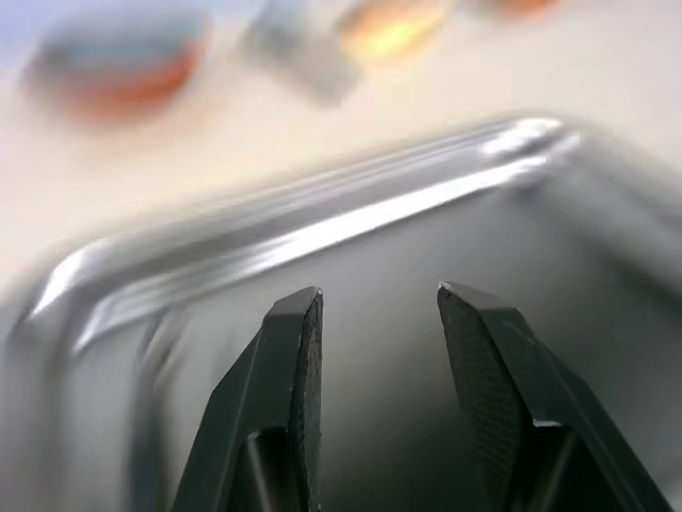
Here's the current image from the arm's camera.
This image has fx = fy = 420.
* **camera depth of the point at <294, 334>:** 7.2 centimeters
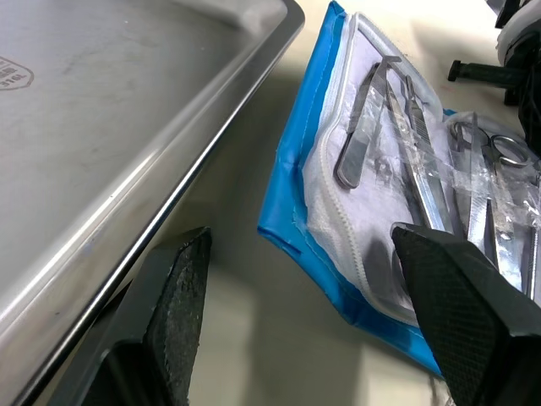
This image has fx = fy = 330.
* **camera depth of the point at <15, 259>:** 8.1 centimeters
